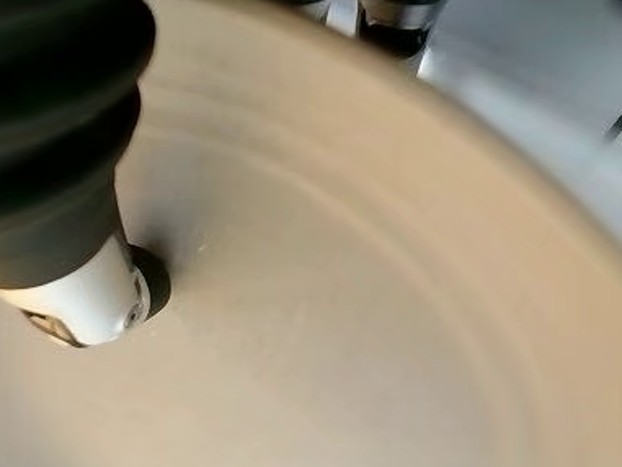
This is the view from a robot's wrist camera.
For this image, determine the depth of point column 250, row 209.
10.5 cm
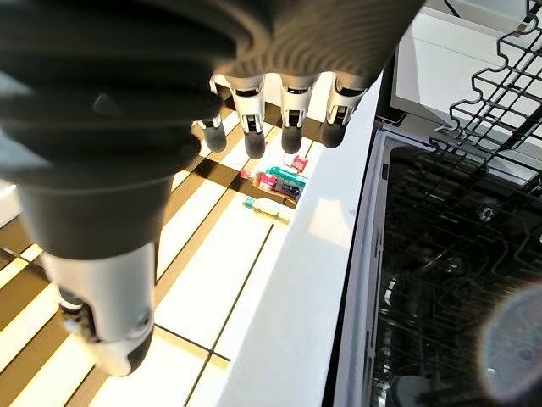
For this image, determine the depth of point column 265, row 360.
10.6 cm
